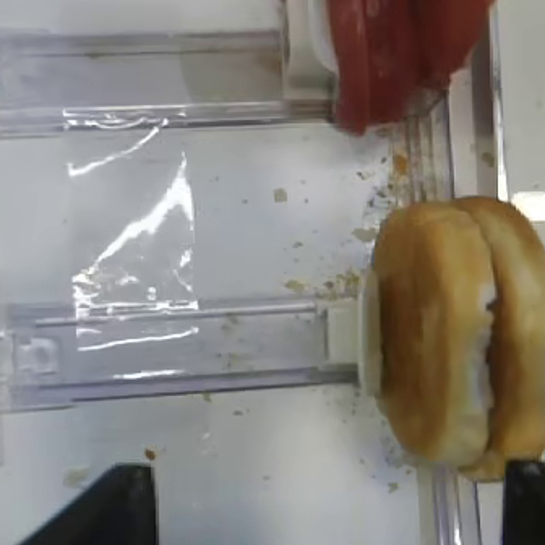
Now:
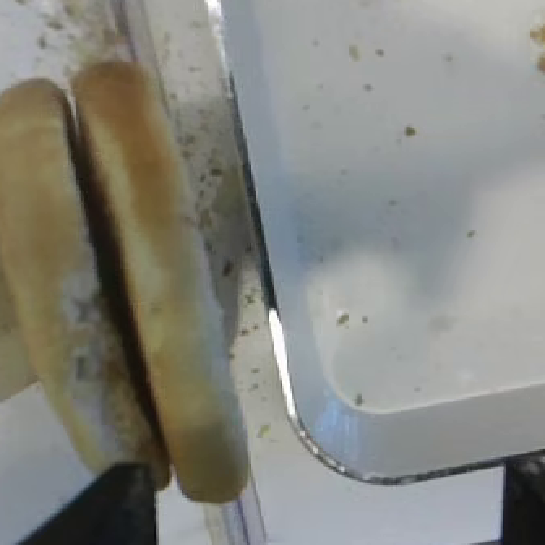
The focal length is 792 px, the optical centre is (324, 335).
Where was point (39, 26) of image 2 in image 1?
[371, 194]
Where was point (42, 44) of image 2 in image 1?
[371, 204]
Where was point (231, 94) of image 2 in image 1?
hidden
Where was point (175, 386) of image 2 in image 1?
[537, 355]
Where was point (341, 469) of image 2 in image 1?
out of view
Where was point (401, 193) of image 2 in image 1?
out of view
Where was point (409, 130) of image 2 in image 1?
out of view
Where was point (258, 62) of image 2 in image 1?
hidden
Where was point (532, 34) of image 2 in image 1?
out of view
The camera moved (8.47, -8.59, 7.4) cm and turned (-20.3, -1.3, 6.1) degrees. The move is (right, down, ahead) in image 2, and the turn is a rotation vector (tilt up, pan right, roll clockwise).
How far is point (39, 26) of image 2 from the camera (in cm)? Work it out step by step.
In image 1: (371, 194)
Lens distortion: small
Without the rotation = (371, 194) rotated by (20.3, 1.3, -6.1) degrees = (363, -136)
Shift in x = 363 - 39 = 324 px
Pixels from centre = 363 - 324 = 39 px
Depth = (focal length × move right - pixels from centre × move ahead) / shift = (792 × 8.47 - 39 × 7.4) / 324 = (6708.24 - 288.6) / 324 = 6419.64 / 324 = 19.8 cm
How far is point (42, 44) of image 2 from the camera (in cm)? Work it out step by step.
In image 1: (371, 204)
Lens distortion: small
Without the rotation = (371, 204) rotated by (20.3, 1.3, -6.1) degrees = (364, -123)
Shift in x = 364 - 42 = 322 px
Pixels from centre = 364 - 324 = 40 px
Depth = (focal length × move right - pixels from centre × move ahead) / shift = (792 × 8.47 - 40 × 7.4) / 322 = (6708.24 - 296) / 322 = 6412.24 / 322 = 19.9 cm
